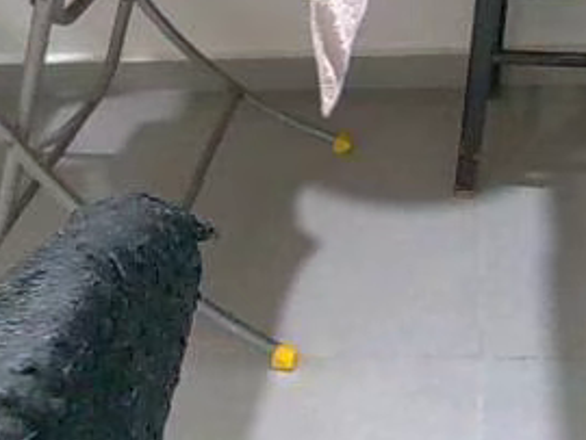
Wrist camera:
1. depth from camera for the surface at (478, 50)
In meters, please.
The distance from the camera to the surface at (478, 50) is 1.194 meters.
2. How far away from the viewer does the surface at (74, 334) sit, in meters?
The z-distance from the camera to the surface at (74, 334) is 0.072 meters.
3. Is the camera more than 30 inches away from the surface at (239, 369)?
Yes.
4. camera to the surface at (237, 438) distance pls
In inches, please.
From the viewpoint of this photo, the surface at (237, 438) is 42.8 inches away.
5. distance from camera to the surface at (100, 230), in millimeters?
The surface at (100, 230) lies at roughly 88 millimeters from the camera.
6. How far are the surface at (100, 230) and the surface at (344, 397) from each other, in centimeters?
The surface at (100, 230) and the surface at (344, 397) are 104.3 centimeters apart.
